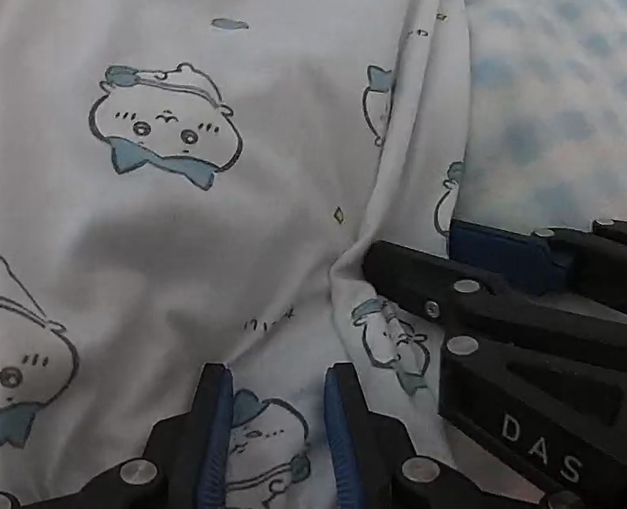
Query: More than 20 cm between the camera and point (391, 364)?
Result: No
Query: What is the depth value of point (214, 225), in centimetres? Digits only.
Result: 11.0
Query: In this picture, how far from the camera is point (112, 225), in centimetres? Digits only.
Result: 9.8
Query: Taking 10 cm as the threshold, is point (622, 21) beyond it from the camera?
Result: Yes
Query: Which is further into the scene, point (261, 448) or point (521, 128)?
Result: point (521, 128)
Query: Give an estimate of the distance between point (261, 448) and point (622, 21). Report lengths in centimetres. Digits only.
Result: 30.0
Query: How far does point (103, 177) lie from the point of view of this shot, in centimetres? Digits only.
Result: 10.1
Query: Distance of point (521, 128) relative to point (103, 177), in centimetres? Digits only.
Result: 13.6
